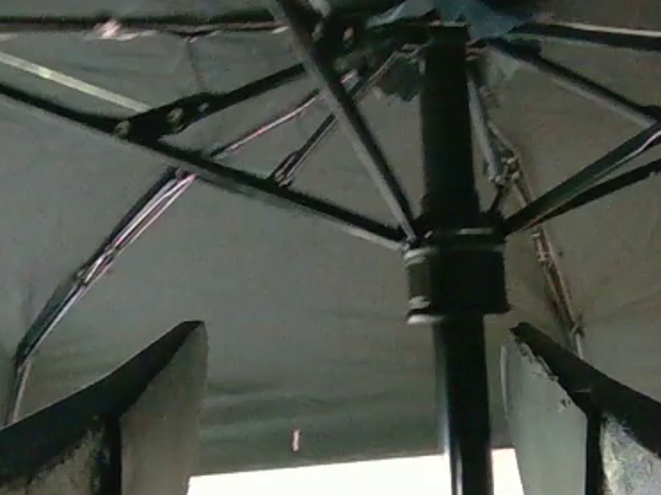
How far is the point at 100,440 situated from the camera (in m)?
0.091

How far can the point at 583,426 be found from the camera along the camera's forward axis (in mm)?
95

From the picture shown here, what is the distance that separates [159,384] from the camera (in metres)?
0.116

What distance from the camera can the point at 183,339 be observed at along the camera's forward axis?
13.7 cm

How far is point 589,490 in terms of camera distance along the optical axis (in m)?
0.094

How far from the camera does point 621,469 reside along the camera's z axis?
83 mm

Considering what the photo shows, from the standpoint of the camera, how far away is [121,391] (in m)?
0.108

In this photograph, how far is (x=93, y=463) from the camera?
88mm

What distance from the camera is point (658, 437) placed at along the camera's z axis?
0.276ft
